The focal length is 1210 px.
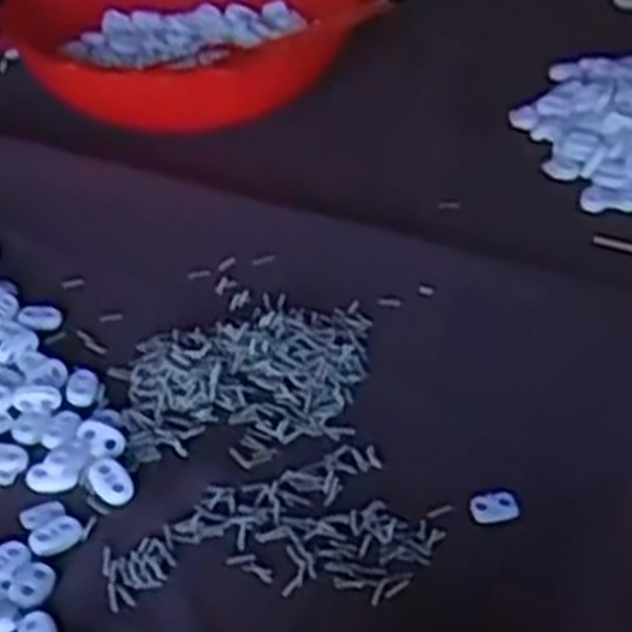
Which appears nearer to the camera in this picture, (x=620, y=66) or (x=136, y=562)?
(x=136, y=562)

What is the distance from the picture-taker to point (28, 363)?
569 mm

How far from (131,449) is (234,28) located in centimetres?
43.6

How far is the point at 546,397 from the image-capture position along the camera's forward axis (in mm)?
549

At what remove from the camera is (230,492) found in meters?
0.503

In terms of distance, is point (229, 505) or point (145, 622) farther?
point (229, 505)

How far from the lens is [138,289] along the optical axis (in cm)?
62.4

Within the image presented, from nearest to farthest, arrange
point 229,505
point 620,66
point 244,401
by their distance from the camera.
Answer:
point 229,505 < point 244,401 < point 620,66

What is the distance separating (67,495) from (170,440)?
55 mm

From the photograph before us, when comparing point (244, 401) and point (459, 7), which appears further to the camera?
point (459, 7)

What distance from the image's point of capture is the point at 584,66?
84.7 cm

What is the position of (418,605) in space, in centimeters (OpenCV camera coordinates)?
(3.9, 11.1, 46.0)

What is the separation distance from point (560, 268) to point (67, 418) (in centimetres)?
26.9

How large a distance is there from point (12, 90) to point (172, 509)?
0.427 m

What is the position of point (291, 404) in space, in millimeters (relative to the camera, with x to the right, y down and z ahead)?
(-11, 40, 553)

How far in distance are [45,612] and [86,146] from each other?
15.15 inches

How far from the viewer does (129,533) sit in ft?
1.569

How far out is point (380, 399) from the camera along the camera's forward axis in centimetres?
54.6

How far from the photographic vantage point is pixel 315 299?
24.22 inches

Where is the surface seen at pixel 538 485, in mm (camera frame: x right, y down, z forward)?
(94, 72, 517)

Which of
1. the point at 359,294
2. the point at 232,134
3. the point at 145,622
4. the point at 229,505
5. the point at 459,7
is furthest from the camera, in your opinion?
the point at 459,7

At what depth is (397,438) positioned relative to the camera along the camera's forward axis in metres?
0.530

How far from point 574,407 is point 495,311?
0.228 feet
